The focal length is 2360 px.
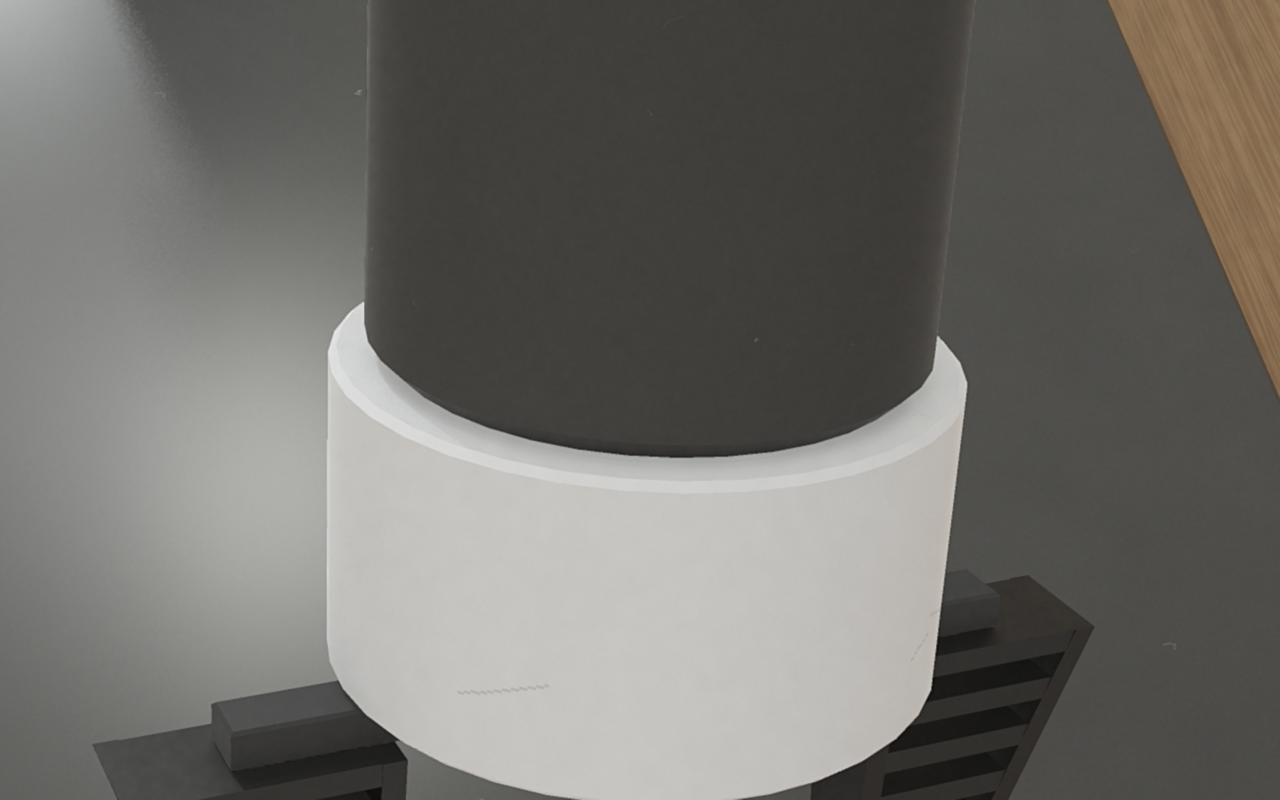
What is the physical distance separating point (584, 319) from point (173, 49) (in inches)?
16.32

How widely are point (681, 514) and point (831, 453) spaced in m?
0.02

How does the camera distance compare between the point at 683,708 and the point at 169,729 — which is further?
the point at 169,729

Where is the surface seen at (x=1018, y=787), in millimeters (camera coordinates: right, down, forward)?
(85, 87, 527)

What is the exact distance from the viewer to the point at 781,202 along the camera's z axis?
0.27 metres

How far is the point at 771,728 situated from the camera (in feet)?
0.95

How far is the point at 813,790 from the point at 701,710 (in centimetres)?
8.2

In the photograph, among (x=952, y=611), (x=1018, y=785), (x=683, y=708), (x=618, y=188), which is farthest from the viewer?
(x=1018, y=785)

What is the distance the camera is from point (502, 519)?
27.8 cm

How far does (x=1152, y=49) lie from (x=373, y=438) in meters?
1.05

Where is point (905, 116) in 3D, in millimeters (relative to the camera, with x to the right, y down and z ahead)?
(31, -33, 272)

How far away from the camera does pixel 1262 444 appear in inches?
22.90

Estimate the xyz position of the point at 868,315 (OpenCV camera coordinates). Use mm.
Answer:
(27, -10, 280)

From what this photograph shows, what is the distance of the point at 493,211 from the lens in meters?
0.27

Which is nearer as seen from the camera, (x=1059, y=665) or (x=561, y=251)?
(x=561, y=251)

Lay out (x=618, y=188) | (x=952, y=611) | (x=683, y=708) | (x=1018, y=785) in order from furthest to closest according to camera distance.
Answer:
(x=1018, y=785) > (x=952, y=611) > (x=683, y=708) > (x=618, y=188)

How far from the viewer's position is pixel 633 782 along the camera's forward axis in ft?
0.95

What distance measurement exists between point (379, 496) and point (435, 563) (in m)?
0.01

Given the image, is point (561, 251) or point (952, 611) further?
point (952, 611)

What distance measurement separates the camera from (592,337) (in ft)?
0.89

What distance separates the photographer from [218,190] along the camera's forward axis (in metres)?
0.63

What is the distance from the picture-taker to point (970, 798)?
1.198ft

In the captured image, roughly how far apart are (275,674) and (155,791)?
0.25 meters
